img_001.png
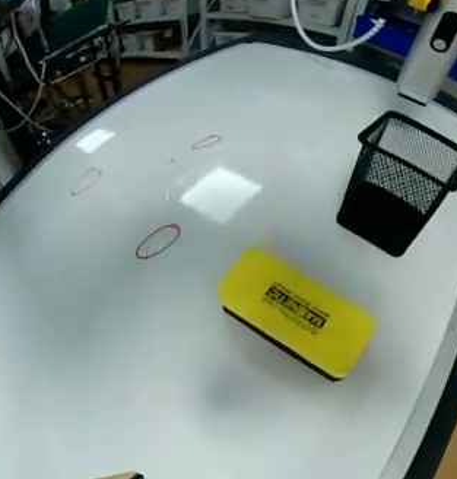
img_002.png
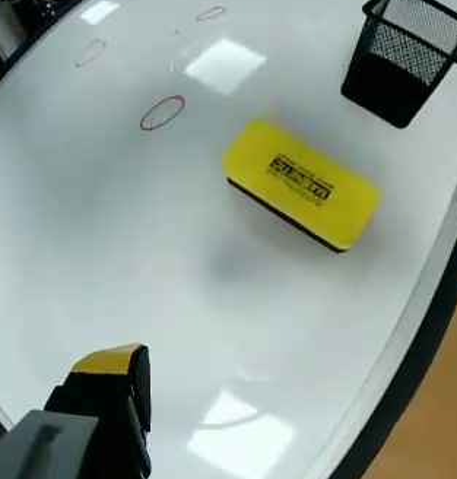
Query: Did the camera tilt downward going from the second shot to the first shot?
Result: no
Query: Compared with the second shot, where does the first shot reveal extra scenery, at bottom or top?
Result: top
